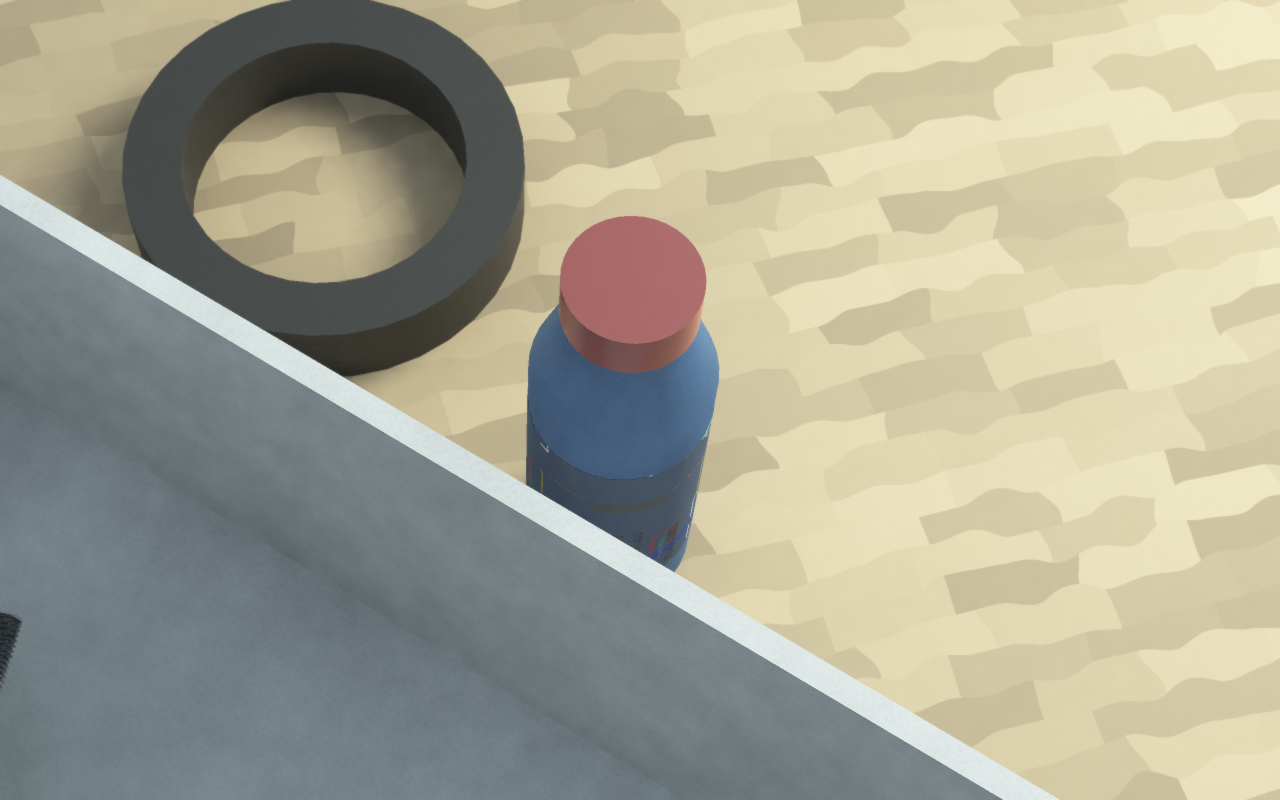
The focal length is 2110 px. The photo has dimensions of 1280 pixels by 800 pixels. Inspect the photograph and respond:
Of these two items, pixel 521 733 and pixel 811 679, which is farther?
pixel 521 733

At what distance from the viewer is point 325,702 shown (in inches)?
20.52

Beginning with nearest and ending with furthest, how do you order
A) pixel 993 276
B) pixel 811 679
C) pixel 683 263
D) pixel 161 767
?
pixel 811 679
pixel 683 263
pixel 161 767
pixel 993 276

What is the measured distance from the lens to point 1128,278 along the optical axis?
59.1 cm

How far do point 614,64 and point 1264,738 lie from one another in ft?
0.85

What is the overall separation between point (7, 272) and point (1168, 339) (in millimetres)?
308

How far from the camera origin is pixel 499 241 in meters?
0.56

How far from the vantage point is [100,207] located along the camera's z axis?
0.58m

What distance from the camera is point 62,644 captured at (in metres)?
0.52

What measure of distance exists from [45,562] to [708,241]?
7.78 inches

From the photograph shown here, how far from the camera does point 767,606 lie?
0.54 metres

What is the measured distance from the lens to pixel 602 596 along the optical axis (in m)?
0.43

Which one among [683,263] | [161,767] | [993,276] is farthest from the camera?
[993,276]

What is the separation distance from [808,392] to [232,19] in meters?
0.19

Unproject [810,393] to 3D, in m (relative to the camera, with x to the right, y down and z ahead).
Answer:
(0.046, -0.002, 0.570)

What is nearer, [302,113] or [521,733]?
[521,733]

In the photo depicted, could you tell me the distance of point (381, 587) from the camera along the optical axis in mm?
513

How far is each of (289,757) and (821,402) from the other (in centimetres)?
16.9

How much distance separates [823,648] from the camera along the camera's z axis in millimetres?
538

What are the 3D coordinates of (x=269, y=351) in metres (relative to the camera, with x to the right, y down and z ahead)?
(-0.076, -0.010, 0.432)

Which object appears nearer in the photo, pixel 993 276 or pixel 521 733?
pixel 521 733

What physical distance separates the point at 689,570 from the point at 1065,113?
0.600 ft

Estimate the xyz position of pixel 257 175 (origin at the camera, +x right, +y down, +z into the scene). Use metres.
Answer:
(-0.107, -0.063, 0.590)
